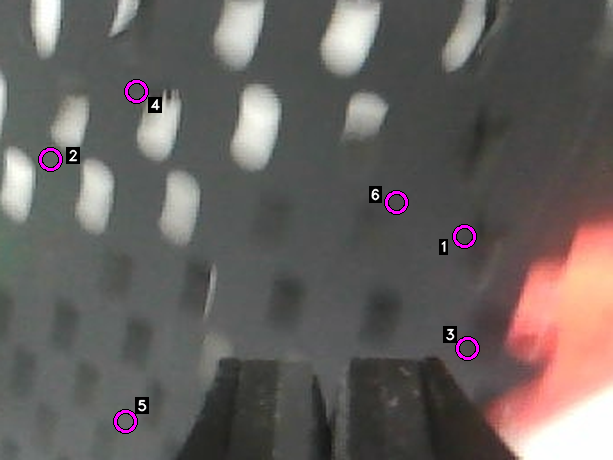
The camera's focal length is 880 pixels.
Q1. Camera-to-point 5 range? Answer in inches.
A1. 7.4 inches

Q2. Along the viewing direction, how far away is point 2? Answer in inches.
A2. 6.2 inches

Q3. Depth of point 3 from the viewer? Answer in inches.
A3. 5.6 inches

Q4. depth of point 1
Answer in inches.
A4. 5.2 inches

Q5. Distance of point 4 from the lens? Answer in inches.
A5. 5.6 inches

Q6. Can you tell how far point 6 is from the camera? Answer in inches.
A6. 5.2 inches

